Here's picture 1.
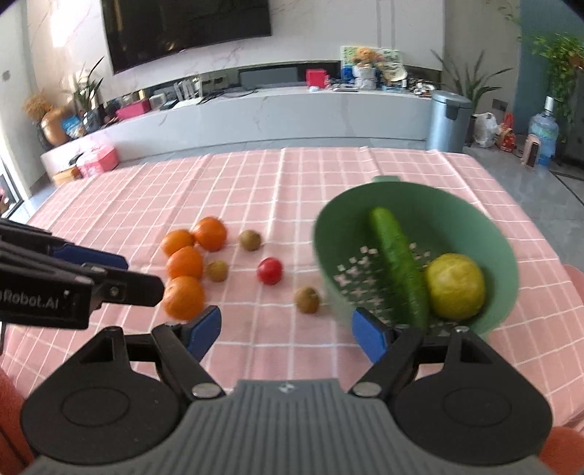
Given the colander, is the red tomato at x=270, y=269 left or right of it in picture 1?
Left.

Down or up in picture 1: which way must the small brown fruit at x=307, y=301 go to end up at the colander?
Up.

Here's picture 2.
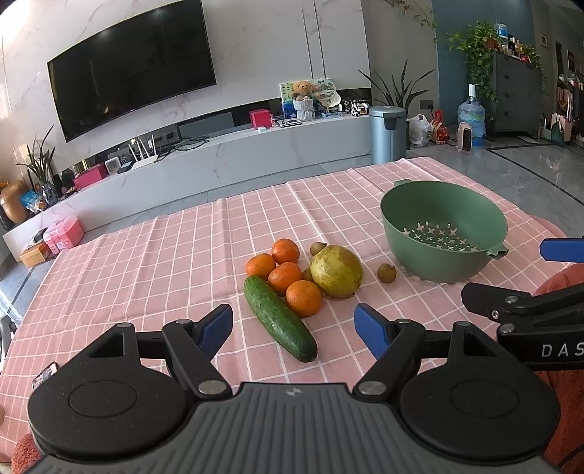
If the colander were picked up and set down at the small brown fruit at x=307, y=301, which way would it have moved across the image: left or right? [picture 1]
Left.

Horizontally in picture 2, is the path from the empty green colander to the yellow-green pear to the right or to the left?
Left.

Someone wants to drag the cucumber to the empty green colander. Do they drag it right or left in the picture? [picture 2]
Right.

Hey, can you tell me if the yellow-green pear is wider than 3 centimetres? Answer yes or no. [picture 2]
Yes.

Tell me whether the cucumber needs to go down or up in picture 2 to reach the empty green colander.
Up.

